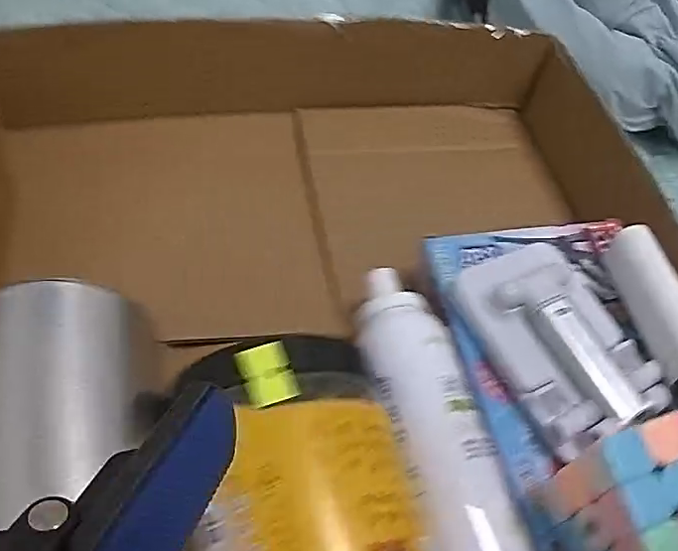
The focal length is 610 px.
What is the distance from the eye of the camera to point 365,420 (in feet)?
0.675

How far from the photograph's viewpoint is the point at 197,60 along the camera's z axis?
1.179ft

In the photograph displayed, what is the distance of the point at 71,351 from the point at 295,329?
0.422 ft

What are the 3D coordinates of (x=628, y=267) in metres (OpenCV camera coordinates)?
(0.146, -0.002, 0.286)

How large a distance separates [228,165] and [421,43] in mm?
148

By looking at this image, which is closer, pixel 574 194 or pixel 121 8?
pixel 574 194

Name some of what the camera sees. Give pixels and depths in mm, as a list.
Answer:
- yellow-labelled jar (314, 513): 178 mm
- steel tumbler (51, 394): 194 mm
- white spray bottle (443, 444): 236 mm
- pastel puzzle cube (636, 503): 180 mm
- blue packaged gadget (552, 325): 277 mm
- cardboard box (234, 62): 367 mm

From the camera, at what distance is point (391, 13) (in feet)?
1.797

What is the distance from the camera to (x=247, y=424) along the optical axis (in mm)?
192

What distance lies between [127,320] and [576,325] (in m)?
0.201

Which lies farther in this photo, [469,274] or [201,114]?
[201,114]

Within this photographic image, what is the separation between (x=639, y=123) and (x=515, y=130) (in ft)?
0.362

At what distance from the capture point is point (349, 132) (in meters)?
0.400

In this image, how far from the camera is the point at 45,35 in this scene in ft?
1.030

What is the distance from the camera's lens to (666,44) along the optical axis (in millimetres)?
414

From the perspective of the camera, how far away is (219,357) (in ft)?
0.690

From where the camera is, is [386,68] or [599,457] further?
[386,68]

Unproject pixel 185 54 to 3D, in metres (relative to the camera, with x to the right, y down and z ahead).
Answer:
(-0.099, -0.132, 0.353)
